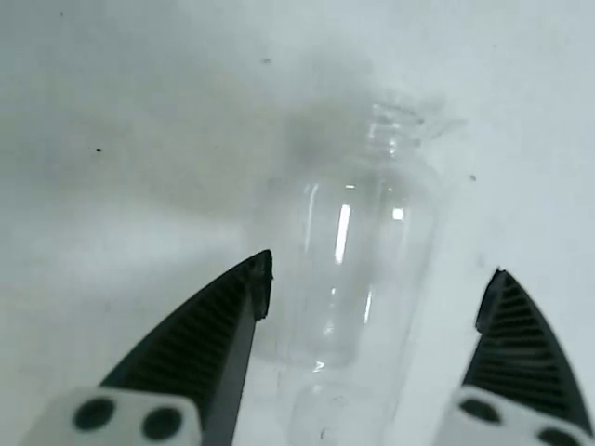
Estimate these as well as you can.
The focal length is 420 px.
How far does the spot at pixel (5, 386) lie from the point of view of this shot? Approximately 15.3 cm.
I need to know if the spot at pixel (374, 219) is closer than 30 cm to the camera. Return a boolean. True
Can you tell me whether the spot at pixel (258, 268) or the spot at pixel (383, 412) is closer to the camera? The closer one is the spot at pixel (258, 268).
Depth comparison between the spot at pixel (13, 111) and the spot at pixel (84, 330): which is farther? The spot at pixel (84, 330), it's more distant.
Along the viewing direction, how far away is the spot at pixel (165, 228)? 14.2 cm or so.
